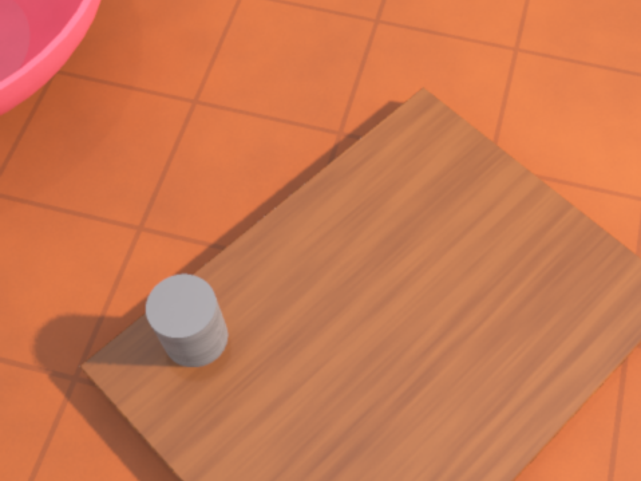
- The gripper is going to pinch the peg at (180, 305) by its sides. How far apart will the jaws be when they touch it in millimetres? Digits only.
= 21
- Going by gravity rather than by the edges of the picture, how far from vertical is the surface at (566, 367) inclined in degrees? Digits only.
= 90
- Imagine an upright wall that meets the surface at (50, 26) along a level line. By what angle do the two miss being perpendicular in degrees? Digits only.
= 36
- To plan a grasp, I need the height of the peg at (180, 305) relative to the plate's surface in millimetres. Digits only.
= 25
